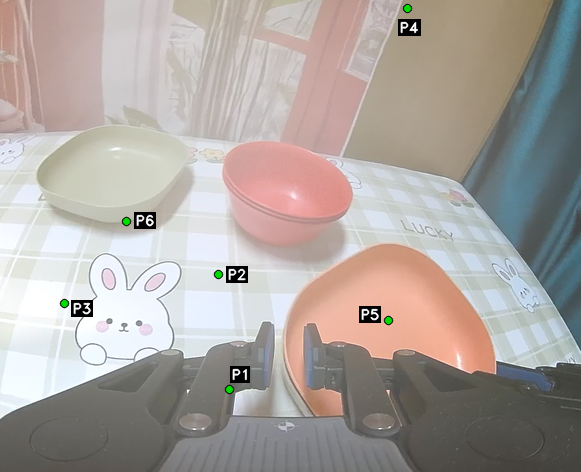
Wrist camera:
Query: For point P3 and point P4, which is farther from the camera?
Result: Point P4
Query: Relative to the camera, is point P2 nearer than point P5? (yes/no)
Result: No
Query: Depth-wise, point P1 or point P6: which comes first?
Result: Point P1
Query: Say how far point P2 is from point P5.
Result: 0.132 m
